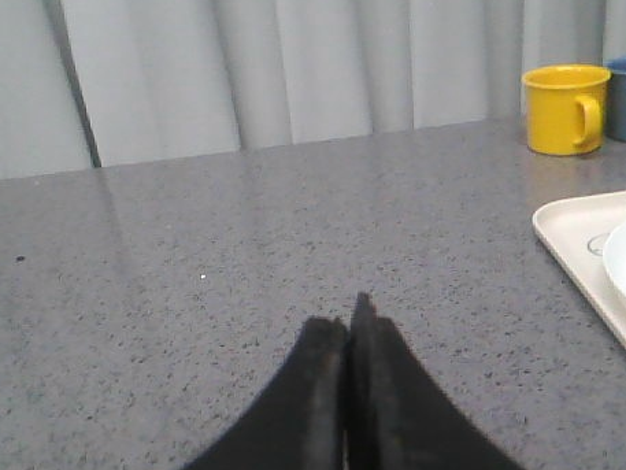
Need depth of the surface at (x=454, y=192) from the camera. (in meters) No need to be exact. ~0.57 meters
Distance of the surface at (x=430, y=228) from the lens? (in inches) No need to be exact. ~20 inches
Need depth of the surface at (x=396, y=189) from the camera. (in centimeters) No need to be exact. ~59 centimeters
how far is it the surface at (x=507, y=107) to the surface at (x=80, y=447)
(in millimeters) ~581 millimeters
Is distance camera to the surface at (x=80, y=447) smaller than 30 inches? Yes
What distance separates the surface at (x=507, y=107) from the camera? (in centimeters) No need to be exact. ~75 centimeters
